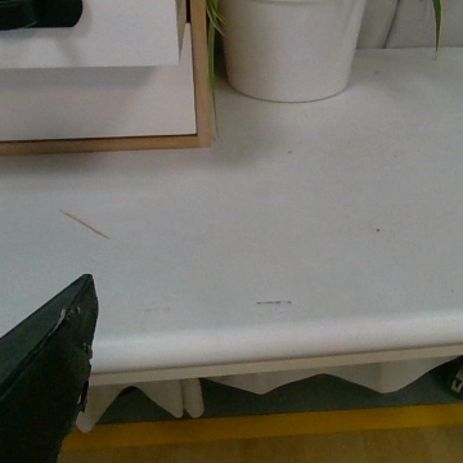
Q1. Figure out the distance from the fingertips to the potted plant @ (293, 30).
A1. 0.439 m

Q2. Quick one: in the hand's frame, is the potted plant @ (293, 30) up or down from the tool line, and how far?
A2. down by 0.063 m

